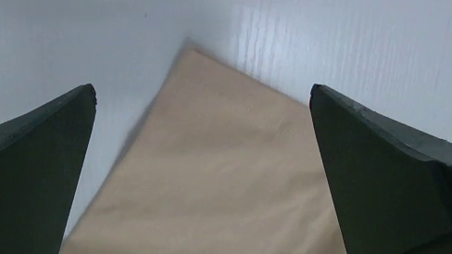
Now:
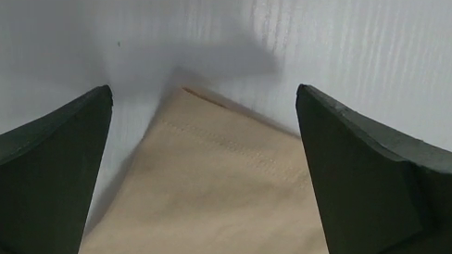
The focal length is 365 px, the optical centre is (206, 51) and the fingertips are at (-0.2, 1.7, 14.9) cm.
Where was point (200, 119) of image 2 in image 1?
[205, 74]
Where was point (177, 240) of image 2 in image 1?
[186, 172]
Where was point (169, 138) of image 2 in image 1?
[180, 89]
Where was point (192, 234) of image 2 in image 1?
[198, 167]
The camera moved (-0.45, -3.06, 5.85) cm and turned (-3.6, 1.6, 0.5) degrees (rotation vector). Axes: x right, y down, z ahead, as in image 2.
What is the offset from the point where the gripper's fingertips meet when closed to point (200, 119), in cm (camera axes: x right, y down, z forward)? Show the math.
Same point in image 1: (205, 74)
Lens distortion: small
Corrected for the turn = (205, 74) rotated by (3.6, -1.6, -0.5) degrees = (195, 51)
Parallax in y = 51 - 119 = -68 px
Pixels from centre = 51 - 51 = 0 px
Depth = (focal length * move down - pixels from centre * move ahead) / parallax = (365 * (-3.06) - 0 * 5.85) / (-68) = (-1116.9 - 0) / (-68) = -1116.9 / (-68) = 16.4 cm
Right of the camera = (x - centre x) * depth / focal length = (200 - 206) * 16.4 / 365 = -0.3 cm
Down from the camera = (y - centre y) * depth / focal length = (119 - 51) * 16.4 / 365 = 3.1 cm
From the fingertips = (right, down, depth) - fingertips = (-0.3, 3.1, 16.4) - (-0.2, 1.7, 14.9) = (-0.1, 1.4, 1.5) cm
Between the fingers? no
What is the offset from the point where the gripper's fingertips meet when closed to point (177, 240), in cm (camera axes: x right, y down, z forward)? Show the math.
Same point in image 1: (186, 172)
Lens distortion: small
Corrected for the turn = (186, 172) rotated by (3.6, -1.6, -0.5) degrees = (177, 147)
Parallax in y = 147 - 240 = -93 px
Pixels from centre = 147 - 51 = 96 px
Depth = (focal length * move down - pixels from centre * move ahead) / parallax = (365 * (-3.06) - 96 * 5.85) / (-93) = (-1116.9 - 561.6) / (-93) = -1678.5 / (-93) = 18.0 cm
Right of the camera = (x - centre x) * depth / focal length = (177 - 206) * 18.0 / 365 = -1.4 cm
Down from the camera = (y - centre y) * depth / focal length = (240 - 51) * 18.0 / 365 = 9.3 cm
From the fingertips = (right, down, depth) - fingertips = (-1.4, 9.3, 18.0) - (-0.2, 1.7, 14.9) = (-1.2, 7.6, 3.1) cm
Between the fingers? no
